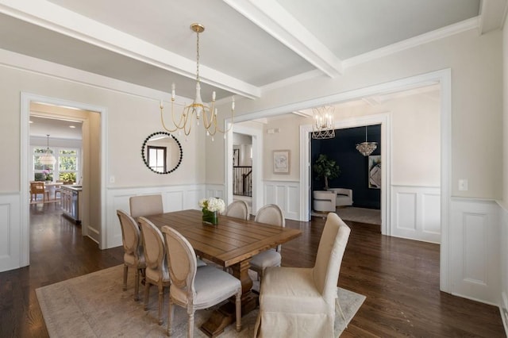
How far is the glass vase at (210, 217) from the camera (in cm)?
259.4
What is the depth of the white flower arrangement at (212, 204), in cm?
258.8
